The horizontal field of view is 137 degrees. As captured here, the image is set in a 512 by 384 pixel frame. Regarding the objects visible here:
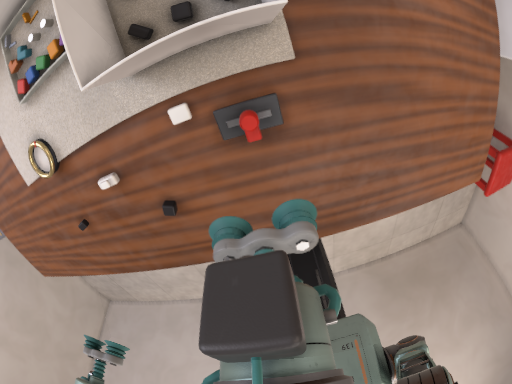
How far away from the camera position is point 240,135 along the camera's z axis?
327mm

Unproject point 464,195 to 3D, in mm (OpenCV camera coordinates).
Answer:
(2186, 37, 1484)

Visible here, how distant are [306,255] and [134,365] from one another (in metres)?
2.298

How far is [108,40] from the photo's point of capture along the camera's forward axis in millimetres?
191

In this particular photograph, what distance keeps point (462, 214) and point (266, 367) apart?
2.903m

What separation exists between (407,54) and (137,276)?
2.465 meters

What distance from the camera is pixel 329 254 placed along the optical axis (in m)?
1.753

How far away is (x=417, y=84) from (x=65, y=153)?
0.697 meters

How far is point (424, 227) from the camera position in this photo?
66.42 inches

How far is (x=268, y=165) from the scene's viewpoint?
37.0 centimetres

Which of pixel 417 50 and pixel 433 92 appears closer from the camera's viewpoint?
pixel 417 50

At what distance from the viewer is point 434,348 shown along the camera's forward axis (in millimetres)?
980

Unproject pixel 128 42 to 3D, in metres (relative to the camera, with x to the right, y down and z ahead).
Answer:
(-0.188, -0.220, 0.221)

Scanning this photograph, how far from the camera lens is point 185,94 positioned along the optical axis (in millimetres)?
289

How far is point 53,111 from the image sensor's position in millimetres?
256

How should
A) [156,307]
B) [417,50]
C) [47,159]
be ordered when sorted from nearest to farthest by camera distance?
1. [417,50]
2. [47,159]
3. [156,307]

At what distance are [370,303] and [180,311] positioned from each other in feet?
6.450

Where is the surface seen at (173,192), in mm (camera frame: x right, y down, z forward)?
(-159, 1, 392)

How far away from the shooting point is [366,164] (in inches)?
14.85

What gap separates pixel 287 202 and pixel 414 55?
0.372m

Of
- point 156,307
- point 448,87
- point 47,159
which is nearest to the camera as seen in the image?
point 448,87

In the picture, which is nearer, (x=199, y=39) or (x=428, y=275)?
(x=199, y=39)
